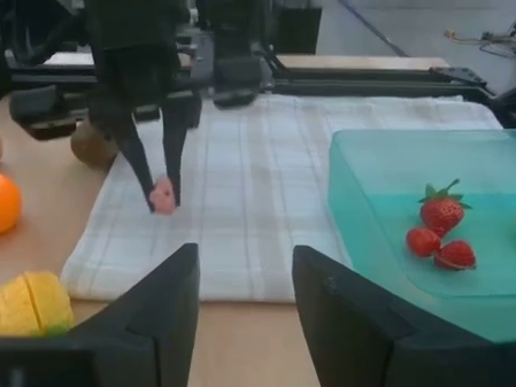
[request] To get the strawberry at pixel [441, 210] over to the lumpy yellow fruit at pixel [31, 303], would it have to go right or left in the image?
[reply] Left.
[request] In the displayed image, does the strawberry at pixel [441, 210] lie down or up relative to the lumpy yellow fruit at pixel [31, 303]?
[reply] Up.
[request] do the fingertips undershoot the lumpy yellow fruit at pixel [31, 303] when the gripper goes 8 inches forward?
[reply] No.
